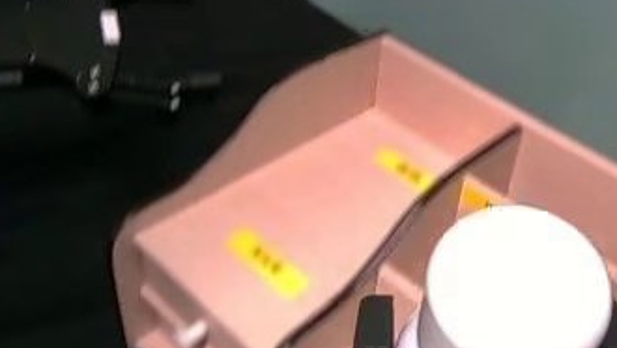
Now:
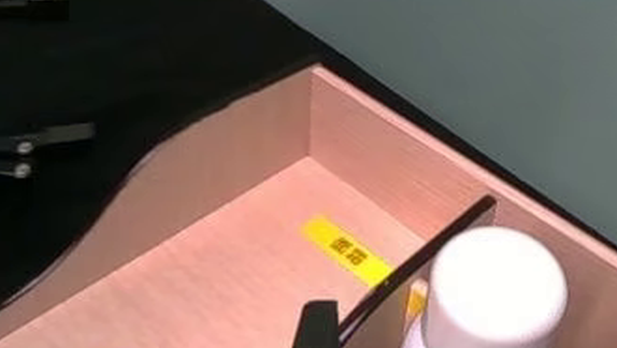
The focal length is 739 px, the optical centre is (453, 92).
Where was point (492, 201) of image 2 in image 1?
[518, 129]
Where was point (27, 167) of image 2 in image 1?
[177, 102]
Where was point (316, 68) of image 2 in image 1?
[384, 37]
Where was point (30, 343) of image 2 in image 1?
[190, 221]
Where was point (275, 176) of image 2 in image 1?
[350, 121]
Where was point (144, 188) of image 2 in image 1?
[267, 116]
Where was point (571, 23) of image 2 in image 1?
[576, 14]
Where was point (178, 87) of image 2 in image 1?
[251, 69]
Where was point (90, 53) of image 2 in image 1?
[177, 42]
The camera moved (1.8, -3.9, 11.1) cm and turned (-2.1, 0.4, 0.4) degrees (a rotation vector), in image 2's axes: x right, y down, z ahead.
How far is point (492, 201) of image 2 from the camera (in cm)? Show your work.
Match in image 1: (518, 129)
Lens distortion: small
Without the rotation = (518, 129) rotated by (2.1, -0.4, -0.4) degrees = (513, 101)
Shift in y = 101 - 201 = -100 px
Pixels from centre = 101 - 92 = 9 px
Depth = (focal length · move down - pixels from centre · move ahead) / shift = (739 · (-3.9) - 9 · 11.1) / (-100) = (-2882.1 - 99.9) / (-100) = -2982 / (-100) = 29.8 cm
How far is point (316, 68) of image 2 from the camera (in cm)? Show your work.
Match in image 1: (384, 37)
Lens distortion: small
Without the rotation = (384, 37) rotated by (2.1, -0.4, -0.4) degrees = (378, 10)
Shift in x = 378 - 316 = 62 px
Pixels from centre = 378 - 453 = -75 px
Depth = (focal length · move right - pixels from centre · move ahead) / shift = (739 · 1.8 - (-75) · 11.1) / 62 = (1330.2 - (-832.5)) / 62 = 2162.7 / 62 = 34.9 cm
